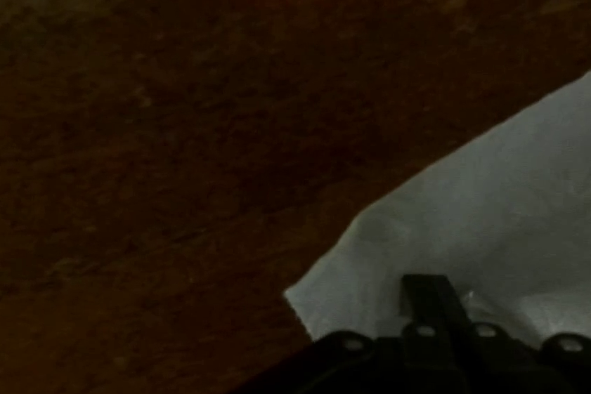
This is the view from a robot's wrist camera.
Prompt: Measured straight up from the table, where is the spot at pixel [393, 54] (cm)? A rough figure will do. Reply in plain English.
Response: It's 0 centimetres up.

